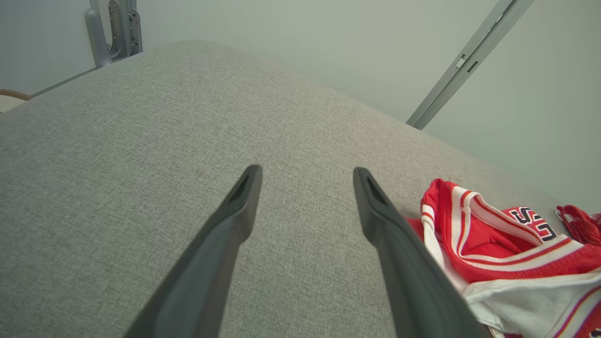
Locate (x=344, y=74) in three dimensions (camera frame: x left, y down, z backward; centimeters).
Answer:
(-12.9, -26.2, -67.6)

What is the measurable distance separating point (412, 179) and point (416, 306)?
26.7 cm

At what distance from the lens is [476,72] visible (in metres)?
0.62

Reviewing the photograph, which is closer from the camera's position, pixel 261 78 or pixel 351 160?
pixel 351 160

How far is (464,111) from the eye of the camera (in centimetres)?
69.6

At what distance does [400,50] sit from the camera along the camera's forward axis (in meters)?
0.62

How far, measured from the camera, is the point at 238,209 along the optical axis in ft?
0.27

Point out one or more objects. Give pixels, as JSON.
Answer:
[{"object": "garment", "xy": [507, 244]}]

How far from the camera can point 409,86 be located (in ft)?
2.23

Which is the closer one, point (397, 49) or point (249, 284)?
point (249, 284)

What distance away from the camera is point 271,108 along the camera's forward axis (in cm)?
30.5

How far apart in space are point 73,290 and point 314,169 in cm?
20.5

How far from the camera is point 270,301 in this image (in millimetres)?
159

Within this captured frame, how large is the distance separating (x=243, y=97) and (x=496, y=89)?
0.73 meters

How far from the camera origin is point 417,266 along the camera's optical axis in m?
0.07

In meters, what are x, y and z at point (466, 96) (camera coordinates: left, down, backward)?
(-0.488, -0.199, -0.666)

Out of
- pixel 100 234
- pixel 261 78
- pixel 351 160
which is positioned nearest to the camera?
pixel 100 234

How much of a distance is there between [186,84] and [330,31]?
18.40 inches
